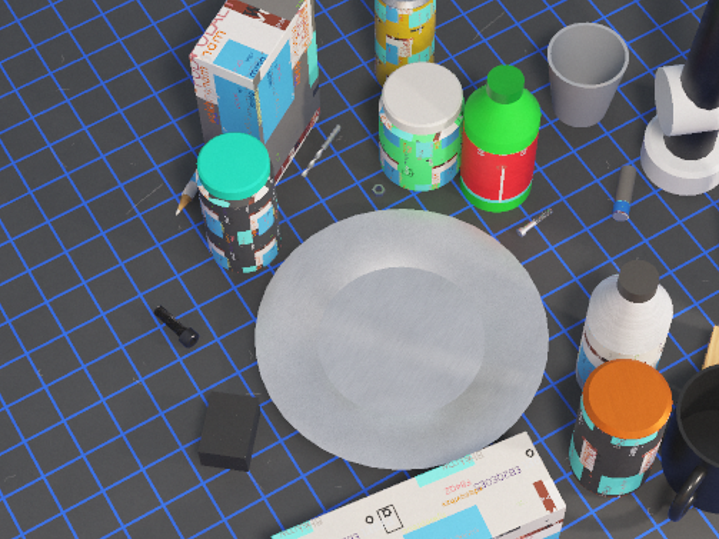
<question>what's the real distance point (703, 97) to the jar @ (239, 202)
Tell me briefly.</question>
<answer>About 1.3 feet apart.</answer>
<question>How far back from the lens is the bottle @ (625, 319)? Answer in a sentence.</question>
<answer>It's about 4.2 feet away.</answer>
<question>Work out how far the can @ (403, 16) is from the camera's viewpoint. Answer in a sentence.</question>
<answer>It's roughly 4.7 feet from the lens.</answer>
